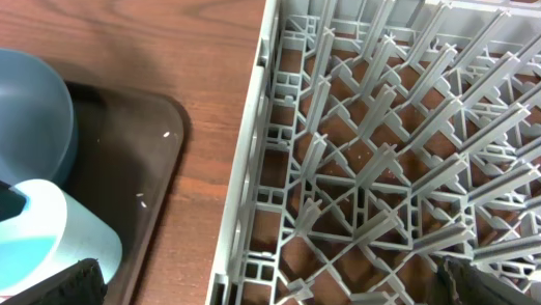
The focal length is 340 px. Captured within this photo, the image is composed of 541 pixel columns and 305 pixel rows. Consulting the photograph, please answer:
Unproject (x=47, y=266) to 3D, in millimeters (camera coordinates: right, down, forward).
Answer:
(-137, 70, 199)

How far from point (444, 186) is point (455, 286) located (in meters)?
0.274

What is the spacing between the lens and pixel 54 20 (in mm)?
414

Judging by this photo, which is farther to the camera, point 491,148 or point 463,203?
point 491,148

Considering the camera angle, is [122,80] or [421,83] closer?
[421,83]

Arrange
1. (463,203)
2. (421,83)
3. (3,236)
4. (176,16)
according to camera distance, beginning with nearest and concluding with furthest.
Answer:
(3,236)
(463,203)
(421,83)
(176,16)

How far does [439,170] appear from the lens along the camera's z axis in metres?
0.282

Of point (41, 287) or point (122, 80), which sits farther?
point (122, 80)

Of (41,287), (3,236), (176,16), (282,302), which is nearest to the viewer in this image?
(41,287)

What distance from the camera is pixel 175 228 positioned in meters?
0.312

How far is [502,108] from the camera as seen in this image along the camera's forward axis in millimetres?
360

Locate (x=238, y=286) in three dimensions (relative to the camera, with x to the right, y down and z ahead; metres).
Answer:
(-0.027, 0.112, 0.277)

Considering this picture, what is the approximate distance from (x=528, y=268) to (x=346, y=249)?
15.9 centimetres

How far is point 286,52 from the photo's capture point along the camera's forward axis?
15.60 inches

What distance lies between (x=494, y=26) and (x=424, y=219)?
0.697 feet

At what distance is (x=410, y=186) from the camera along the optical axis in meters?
0.320

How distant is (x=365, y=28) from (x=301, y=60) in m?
0.089

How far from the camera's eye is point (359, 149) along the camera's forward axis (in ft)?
1.127

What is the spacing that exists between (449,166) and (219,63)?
26.5cm

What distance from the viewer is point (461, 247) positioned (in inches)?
11.80

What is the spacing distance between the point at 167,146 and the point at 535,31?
422mm

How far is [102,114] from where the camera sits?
357 mm

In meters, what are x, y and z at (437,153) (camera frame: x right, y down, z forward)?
(0.170, 0.001, 0.345)
